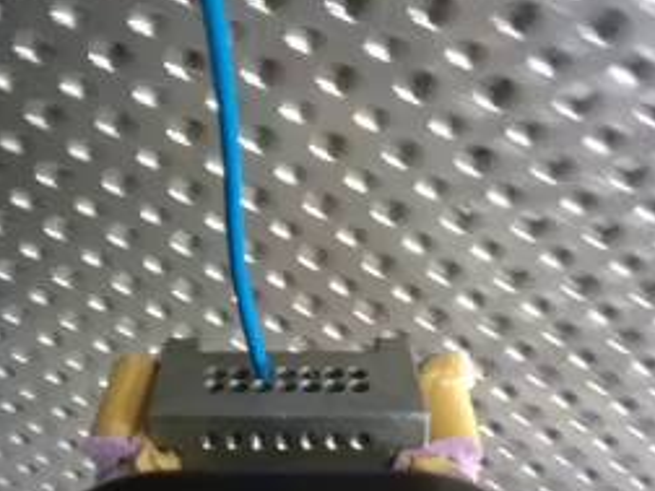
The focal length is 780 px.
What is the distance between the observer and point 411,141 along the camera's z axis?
21.4cm

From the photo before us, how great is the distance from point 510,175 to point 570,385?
0.288 feet

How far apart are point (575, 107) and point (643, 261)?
0.184ft

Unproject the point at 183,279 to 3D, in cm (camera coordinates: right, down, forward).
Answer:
(-4.6, 1.1, 24.9)

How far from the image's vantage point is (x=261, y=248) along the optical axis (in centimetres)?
24.0

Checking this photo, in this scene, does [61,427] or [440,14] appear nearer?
[440,14]

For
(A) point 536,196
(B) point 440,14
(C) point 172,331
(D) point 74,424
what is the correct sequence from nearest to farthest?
(B) point 440,14 → (A) point 536,196 → (C) point 172,331 → (D) point 74,424

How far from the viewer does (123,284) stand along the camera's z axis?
254 millimetres

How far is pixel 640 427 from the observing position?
277mm

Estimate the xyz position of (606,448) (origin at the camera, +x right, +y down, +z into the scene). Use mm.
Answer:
(99, 73, 285)

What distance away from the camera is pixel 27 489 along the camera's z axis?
0.33 metres

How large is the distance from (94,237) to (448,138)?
0.11 meters

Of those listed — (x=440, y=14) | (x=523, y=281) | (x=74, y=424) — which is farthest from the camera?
(x=74, y=424)

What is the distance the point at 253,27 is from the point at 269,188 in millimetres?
48

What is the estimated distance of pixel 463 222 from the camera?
0.23 m

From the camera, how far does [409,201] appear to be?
0.23 metres

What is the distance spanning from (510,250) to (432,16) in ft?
0.25

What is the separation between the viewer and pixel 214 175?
8.79 inches

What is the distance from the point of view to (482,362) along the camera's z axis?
0.26 metres

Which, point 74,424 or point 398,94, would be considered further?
point 74,424

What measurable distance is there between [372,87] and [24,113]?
0.10 meters

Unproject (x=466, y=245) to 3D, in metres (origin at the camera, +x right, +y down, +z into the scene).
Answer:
(0.041, 0.000, 0.233)

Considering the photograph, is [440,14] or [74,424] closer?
[440,14]
